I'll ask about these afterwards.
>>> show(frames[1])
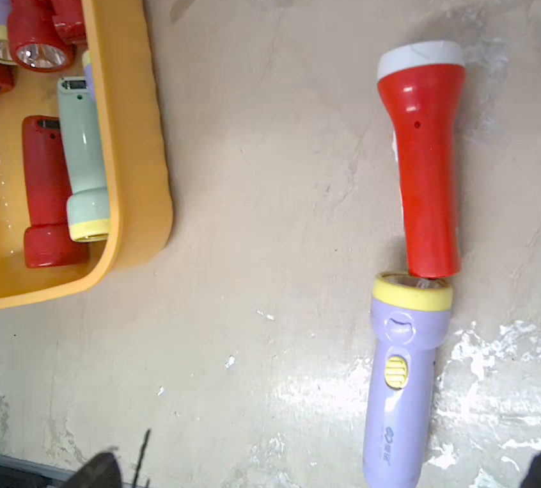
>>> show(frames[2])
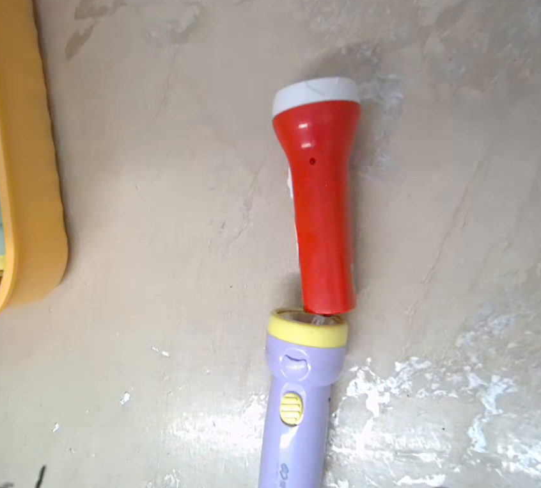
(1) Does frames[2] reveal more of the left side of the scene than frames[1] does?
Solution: no
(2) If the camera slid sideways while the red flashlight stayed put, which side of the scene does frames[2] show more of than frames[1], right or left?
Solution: right
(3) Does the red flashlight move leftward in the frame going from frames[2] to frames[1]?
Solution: no
